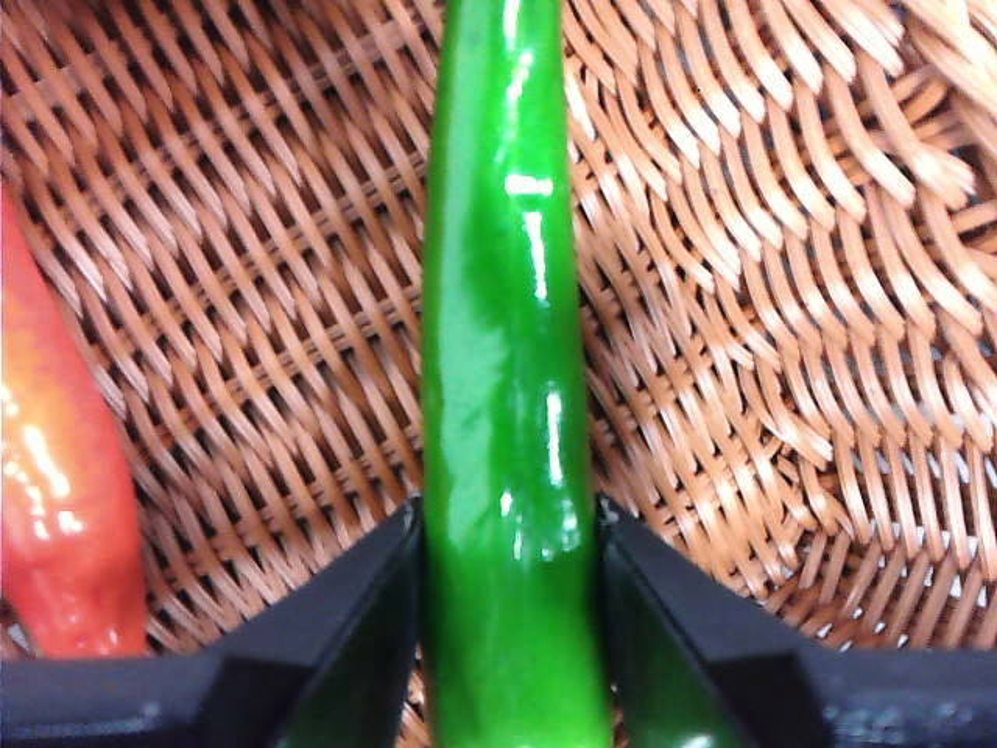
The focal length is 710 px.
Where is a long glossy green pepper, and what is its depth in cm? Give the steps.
Location: (502, 391)
Edge pixels: (423, 377), (583, 372)
Size in the image = √((583 - 423)² + (377 - 372)²) = 160 px
True size ≈ 2.5 cm
Distance from the camera = focal length × true size / size in the image = 710 × 2.5 / 160 = 11.1 cm
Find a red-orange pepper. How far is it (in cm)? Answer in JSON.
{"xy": [55, 499], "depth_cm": 11.2}
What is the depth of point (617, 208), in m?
0.141
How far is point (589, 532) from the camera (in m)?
0.108
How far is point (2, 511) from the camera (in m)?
0.109
